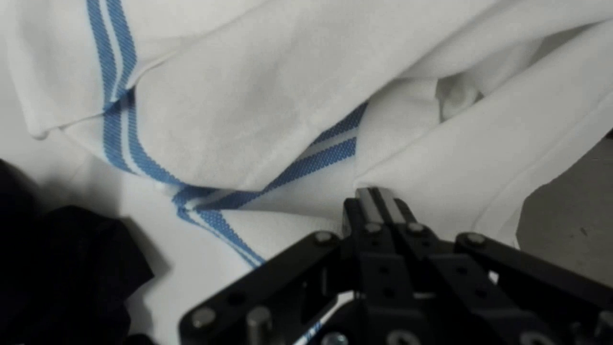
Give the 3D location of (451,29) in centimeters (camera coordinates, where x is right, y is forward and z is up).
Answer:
(6.2, 14.8, 6.1)

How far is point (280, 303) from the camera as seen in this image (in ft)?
0.321

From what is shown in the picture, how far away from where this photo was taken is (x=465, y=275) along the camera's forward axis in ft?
0.315

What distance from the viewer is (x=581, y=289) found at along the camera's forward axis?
0.318 feet

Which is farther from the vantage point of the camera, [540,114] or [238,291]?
[540,114]

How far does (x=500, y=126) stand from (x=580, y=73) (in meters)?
0.039

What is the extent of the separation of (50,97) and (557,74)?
27.7 cm

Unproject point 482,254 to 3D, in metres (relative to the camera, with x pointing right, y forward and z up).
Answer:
(0.057, 0.114, -0.026)

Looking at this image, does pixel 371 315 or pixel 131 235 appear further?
pixel 131 235

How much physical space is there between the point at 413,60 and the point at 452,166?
0.058 m

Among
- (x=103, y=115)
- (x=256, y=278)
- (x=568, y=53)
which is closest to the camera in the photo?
(x=256, y=278)

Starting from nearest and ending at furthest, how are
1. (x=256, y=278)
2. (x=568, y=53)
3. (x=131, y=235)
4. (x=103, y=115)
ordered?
(x=256, y=278)
(x=568, y=53)
(x=103, y=115)
(x=131, y=235)

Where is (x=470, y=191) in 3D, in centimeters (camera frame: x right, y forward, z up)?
(8.5, 18.0, -1.0)

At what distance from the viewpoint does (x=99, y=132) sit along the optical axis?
0.673 feet

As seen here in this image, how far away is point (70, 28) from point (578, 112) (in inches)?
11.40

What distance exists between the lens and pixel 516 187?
184 mm

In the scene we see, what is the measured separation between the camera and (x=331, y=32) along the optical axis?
159 millimetres

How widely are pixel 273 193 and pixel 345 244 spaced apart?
0.309 ft

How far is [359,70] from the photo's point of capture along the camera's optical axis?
0.164 meters

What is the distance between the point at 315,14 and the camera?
0.155 meters

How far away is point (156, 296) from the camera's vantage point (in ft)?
0.938

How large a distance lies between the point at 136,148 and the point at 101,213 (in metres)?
0.125

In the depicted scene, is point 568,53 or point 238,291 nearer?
point 238,291
